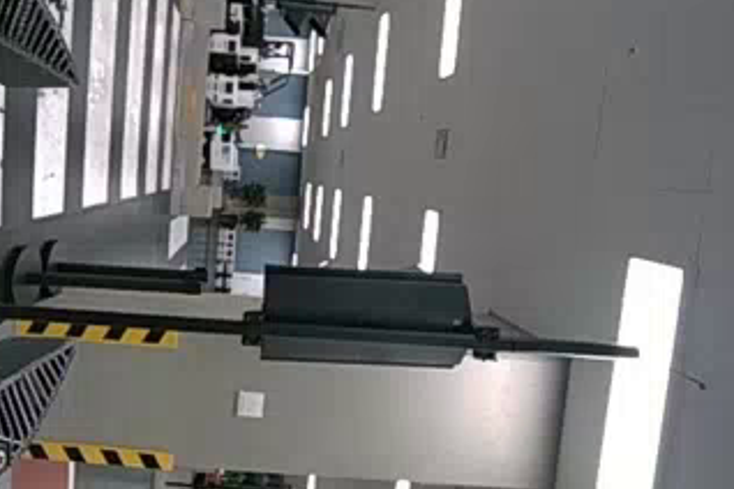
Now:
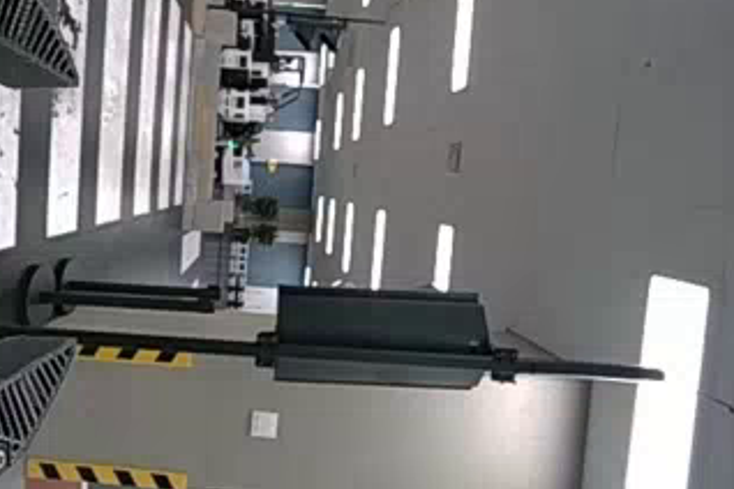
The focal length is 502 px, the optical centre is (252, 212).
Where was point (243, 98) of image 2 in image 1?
[232, 83]
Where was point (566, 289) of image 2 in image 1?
[548, 272]
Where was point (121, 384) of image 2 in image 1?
[109, 365]
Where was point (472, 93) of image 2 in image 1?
[459, 79]
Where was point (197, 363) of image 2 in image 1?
[184, 343]
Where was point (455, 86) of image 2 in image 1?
[444, 72]
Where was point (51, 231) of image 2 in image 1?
[37, 213]
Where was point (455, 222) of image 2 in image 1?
[441, 208]
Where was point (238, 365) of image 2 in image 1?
[225, 344]
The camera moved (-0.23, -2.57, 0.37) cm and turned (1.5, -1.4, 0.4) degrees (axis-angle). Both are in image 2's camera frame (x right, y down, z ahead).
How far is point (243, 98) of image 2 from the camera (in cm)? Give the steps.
Match in image 1: (232, 83)
Lens distortion: small
With the camera's turn undone = (232, 83) rotated by (-1.5, 1.4, -0.4) degrees = (244, 97)
Parallax in x = 244 − 243 = 1 px, too small to triangulate
Depth ≈ 914.6 cm
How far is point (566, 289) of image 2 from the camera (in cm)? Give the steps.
Match in image 1: (548, 272)
Lens distortion: small
With the camera's turn undone = (548, 272) rotated by (-1.5, 1.4, -0.4) degrees = (566, 284)
Parallax in y = 284 − 289 = -5 px, too small to triangulate
Depth ≈ 255.3 cm
